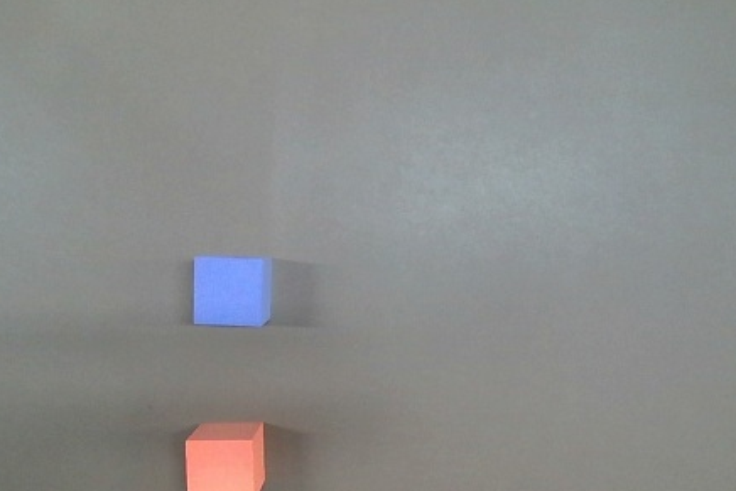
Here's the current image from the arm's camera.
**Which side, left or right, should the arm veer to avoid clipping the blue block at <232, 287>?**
right

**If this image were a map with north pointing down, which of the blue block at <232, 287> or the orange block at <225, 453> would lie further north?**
the orange block

